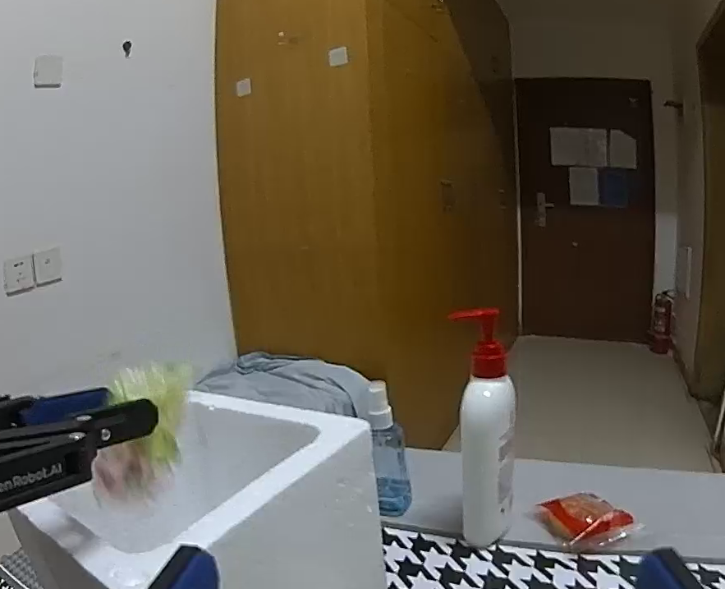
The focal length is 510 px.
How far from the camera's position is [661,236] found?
128.88 inches

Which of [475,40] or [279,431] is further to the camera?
[475,40]

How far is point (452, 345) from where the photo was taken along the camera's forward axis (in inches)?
88.23

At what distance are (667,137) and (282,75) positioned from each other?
2.961 metres

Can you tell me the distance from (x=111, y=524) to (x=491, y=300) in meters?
2.839

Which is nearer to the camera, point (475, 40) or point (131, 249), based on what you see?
point (131, 249)

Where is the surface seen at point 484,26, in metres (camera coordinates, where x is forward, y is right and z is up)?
(2.788, 0.687, 1.726)

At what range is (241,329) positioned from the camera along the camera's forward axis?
180.7cm

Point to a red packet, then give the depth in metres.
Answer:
(585,517), 0.367 metres

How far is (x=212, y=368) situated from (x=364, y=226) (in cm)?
71.5

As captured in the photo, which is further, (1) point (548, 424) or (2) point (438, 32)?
(1) point (548, 424)

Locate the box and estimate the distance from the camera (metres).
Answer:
(294, 586), 0.217 metres

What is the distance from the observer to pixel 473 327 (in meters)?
2.582

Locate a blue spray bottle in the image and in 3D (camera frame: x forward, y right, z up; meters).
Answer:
[388, 455], at (0.448, 0.023, -0.148)

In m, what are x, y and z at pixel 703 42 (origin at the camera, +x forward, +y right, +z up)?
(1.927, 1.639, 1.433)

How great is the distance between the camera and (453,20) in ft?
7.166

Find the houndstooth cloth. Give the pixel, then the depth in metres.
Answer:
[507,586], 0.326 metres

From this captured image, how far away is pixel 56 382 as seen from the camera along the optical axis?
113.5 cm

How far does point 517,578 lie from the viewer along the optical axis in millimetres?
333

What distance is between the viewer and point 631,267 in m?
3.413

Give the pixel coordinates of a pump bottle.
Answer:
(487, 455)

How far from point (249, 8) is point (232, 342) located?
4.026 ft

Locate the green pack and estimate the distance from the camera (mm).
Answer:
(166, 441), 237 mm
